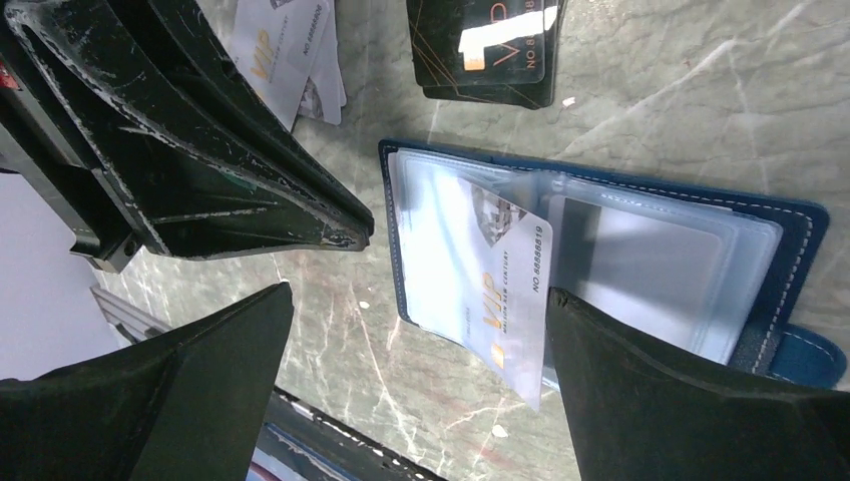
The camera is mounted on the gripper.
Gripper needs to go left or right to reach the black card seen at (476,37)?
right
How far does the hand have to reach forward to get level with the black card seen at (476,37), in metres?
around 0.071 m
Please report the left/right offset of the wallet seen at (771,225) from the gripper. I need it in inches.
right 4.2 in
